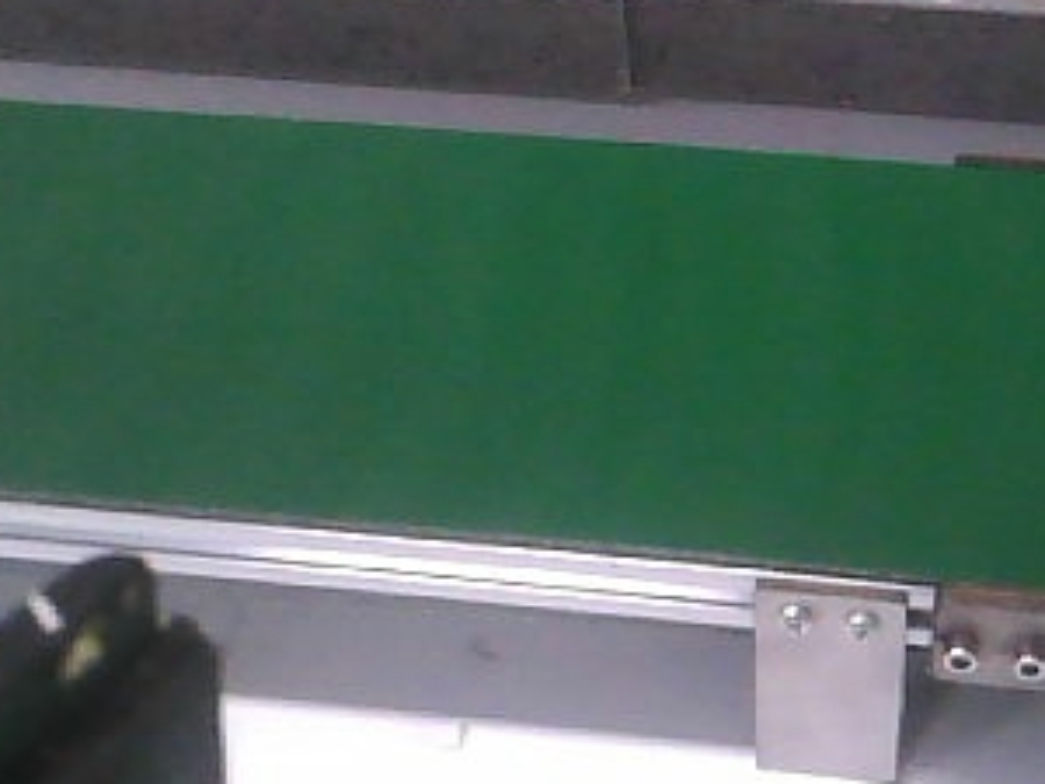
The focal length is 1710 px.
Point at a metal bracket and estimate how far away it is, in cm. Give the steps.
Pixel: (837, 677)
Endpoints: (754, 681), (907, 681)
Span in pixels = 907 - 754 = 153 px
Physical span ≈ 3.5 cm
Distance from the camera = focal length × physical span / span in pixels = 1710 × 3.5 / 153 = 39.1 cm
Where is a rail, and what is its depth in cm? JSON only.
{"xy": [308, 569], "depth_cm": 39.2}
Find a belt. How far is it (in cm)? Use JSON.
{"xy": [416, 322], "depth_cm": 43.8}
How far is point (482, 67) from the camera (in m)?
0.544
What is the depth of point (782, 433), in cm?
40.7
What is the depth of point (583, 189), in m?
0.478
